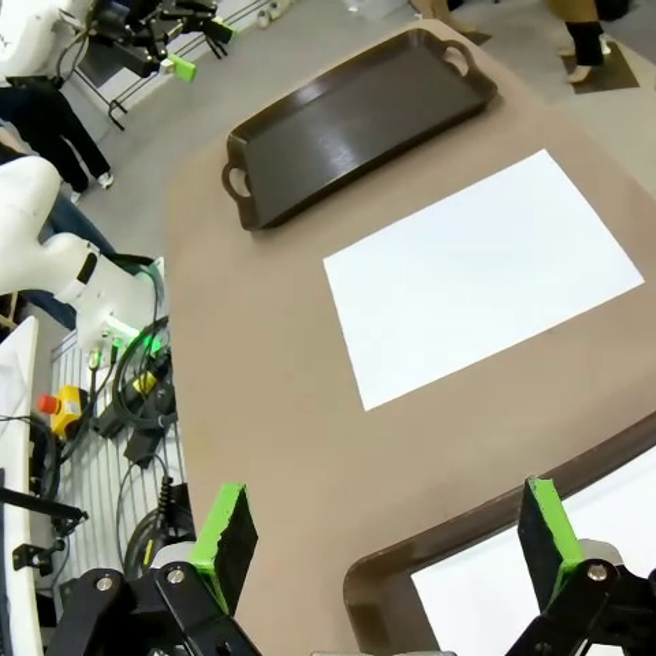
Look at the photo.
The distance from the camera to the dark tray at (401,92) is sixty-nine centimetres.
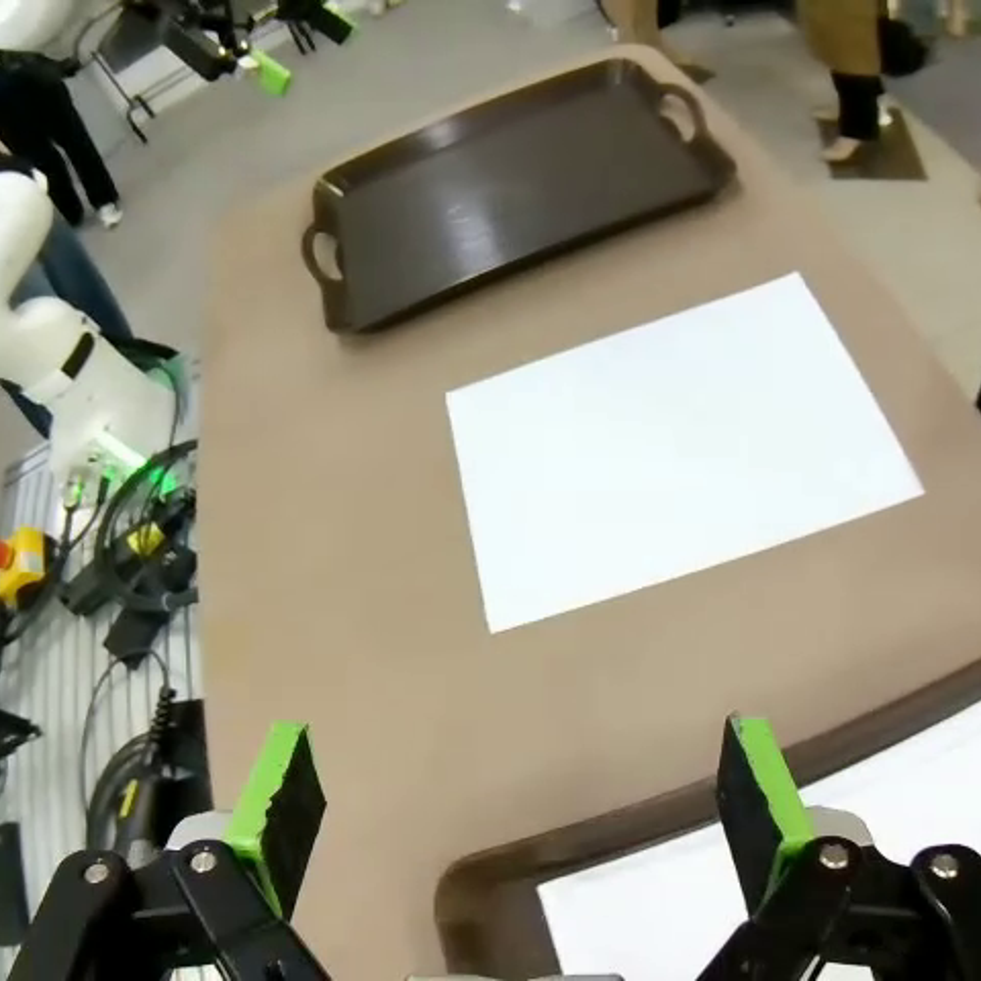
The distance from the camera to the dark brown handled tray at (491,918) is thirty-eight centimetres.
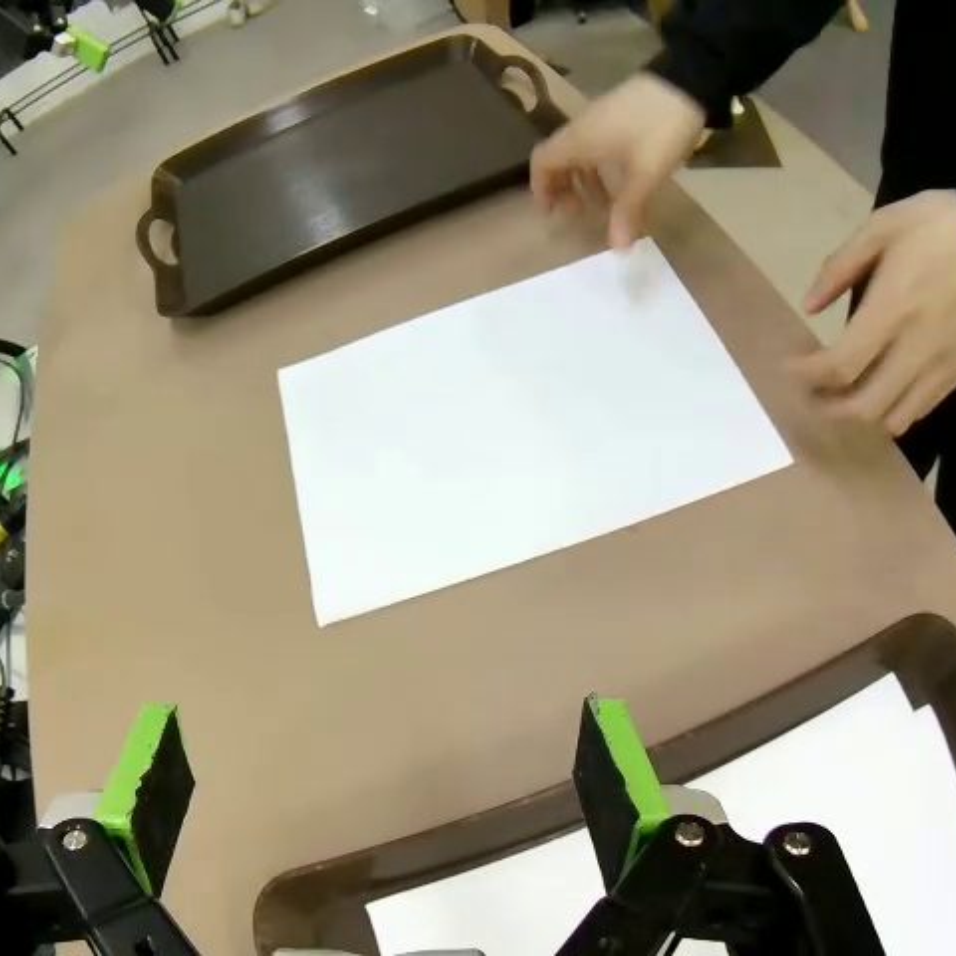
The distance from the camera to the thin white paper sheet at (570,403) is forty-four centimetres.
